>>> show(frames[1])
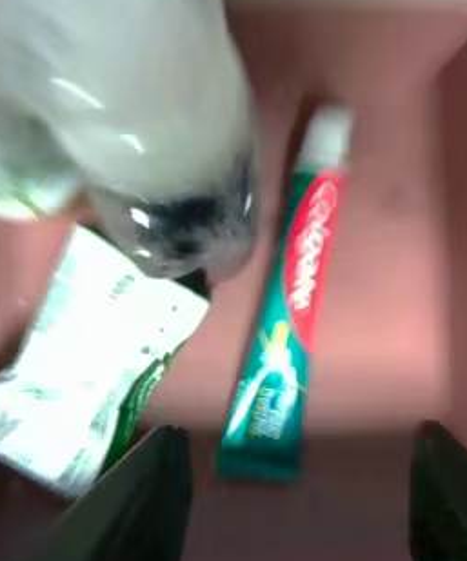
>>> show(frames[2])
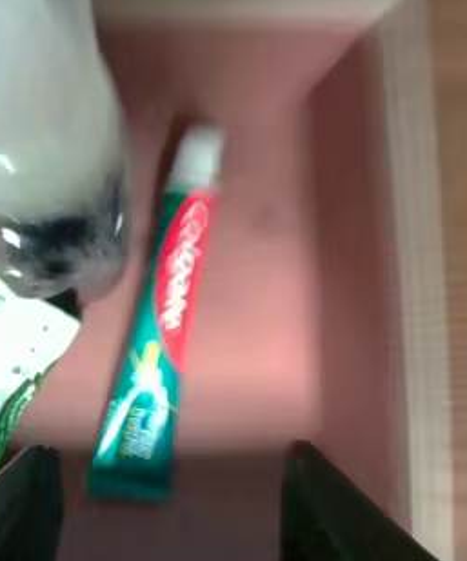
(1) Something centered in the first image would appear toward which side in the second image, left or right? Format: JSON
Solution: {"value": "left"}
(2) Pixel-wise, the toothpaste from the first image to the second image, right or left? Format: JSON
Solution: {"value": "left"}
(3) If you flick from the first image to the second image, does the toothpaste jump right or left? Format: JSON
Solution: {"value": "left"}
